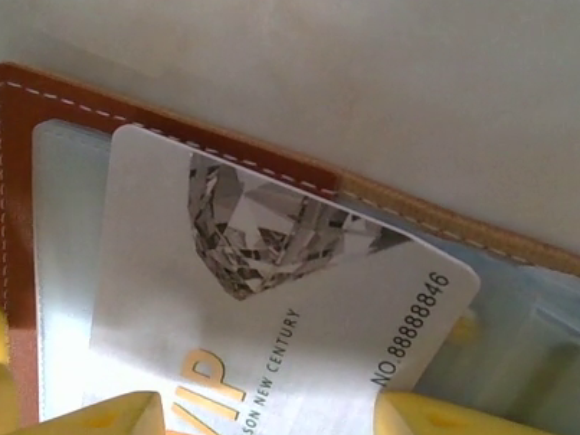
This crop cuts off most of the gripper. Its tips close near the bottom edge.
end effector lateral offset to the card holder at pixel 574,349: right: 4.0 cm
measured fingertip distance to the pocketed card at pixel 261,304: 2.0 cm
